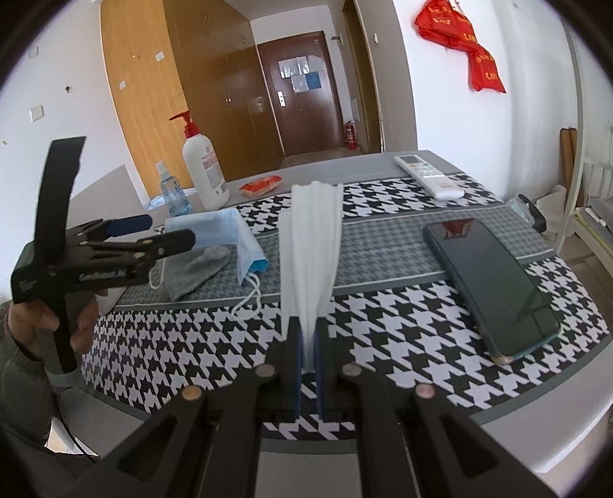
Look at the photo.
Work out how far the grey sock at (197, 270) is from the spot at pixel (443, 138). Reply in plain English. Answer: The direct distance between the grey sock at (197, 270) and the spot at pixel (443, 138) works out to 1.390 m.
What distance separates the grey sock at (197, 270) from the camera? Reply in plain English. Answer: The grey sock at (197, 270) has a depth from the camera of 0.253 m.
Report the depth value at the spot at pixel (443, 138). Reply in plain English. Answer: The z-distance from the camera to the spot at pixel (443, 138) is 1.085 m.
Distance of the spot at pixel (180, 92) from the lens? Reply in plain English. Answer: The camera depth at the spot at pixel (180, 92) is 1.078 m.
distance from the spot at pixel (320, 175) to the spot at pixel (180, 92)? Reply in plain English. Answer: A string stretched from the spot at pixel (320, 175) to the spot at pixel (180, 92) would measure 1.305 m.
Is the spot at pixel (289, 89) more distant from the camera than 7.2 m? Answer: No
